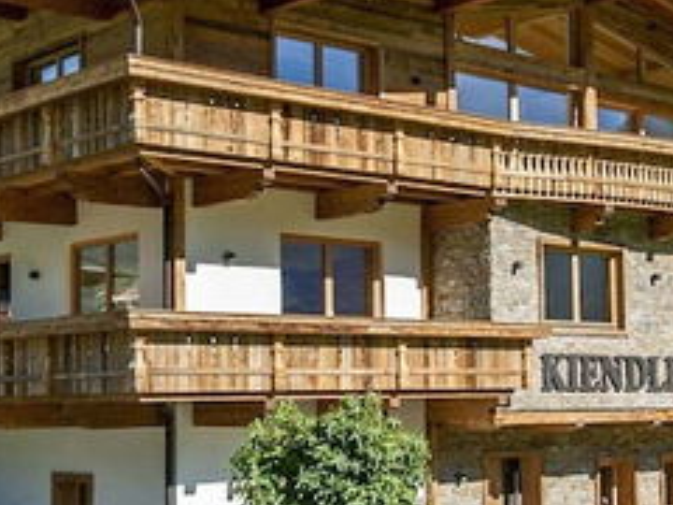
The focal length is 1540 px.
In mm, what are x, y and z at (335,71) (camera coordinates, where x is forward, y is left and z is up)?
(22868, 13, 2683)

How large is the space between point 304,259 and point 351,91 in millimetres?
2712

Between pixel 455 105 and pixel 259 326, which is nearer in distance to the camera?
pixel 259 326

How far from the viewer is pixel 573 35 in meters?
25.8

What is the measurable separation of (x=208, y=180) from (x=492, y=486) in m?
6.73

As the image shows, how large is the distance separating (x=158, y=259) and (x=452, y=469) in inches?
214

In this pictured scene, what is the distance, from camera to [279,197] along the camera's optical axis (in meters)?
21.8

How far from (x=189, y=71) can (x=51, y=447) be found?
277 inches

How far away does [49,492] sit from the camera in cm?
2288

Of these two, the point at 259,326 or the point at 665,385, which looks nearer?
the point at 259,326

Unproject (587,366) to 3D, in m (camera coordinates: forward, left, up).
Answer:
(23.31, -3.82, -1.72)

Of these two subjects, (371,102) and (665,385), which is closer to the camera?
(371,102)

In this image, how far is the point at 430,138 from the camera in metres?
21.4

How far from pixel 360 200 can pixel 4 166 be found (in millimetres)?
4848

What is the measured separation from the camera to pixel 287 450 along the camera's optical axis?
659 inches

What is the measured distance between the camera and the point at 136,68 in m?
18.3

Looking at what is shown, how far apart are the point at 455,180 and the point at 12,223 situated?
6916 millimetres

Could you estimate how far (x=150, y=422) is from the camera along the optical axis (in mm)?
20567

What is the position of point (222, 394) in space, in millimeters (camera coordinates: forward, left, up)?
(18836, 1371, -1718)

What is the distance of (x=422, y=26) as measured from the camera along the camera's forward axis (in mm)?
23767

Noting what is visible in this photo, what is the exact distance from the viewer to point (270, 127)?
19.7 metres
